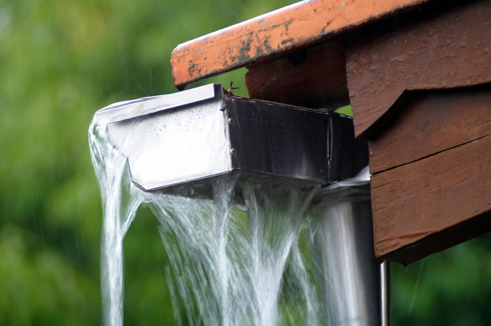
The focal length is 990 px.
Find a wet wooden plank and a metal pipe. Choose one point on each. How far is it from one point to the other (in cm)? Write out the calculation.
Wet wooden plank: pixel (303, 77), depth ≈ 140.8 cm
Metal pipe: pixel (349, 255), depth ≈ 140.1 cm
Gap across the image ≈ 26.2 cm
Depth gap = 140.8 − 140.1 = 0.7 cm
Total distance = √(gap across the image² + depth gap²) = √(26.2² + 0.7²) = 26.2 cm
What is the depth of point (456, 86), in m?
1.20
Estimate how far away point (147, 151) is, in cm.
133.0
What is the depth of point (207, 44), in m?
1.34
